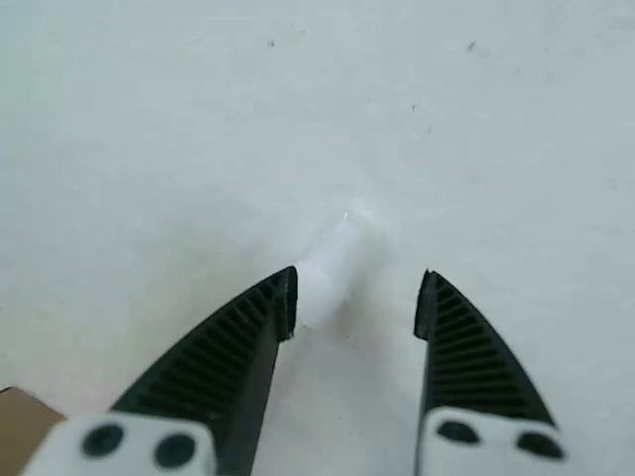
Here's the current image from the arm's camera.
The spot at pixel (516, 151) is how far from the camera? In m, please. 0.176 m
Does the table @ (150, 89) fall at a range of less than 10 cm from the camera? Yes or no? No
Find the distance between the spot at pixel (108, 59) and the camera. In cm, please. 20.0 cm
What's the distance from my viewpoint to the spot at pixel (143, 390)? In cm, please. 8.8 cm
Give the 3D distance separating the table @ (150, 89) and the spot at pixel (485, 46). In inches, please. 5.6 in
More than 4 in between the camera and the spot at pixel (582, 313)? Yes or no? Yes
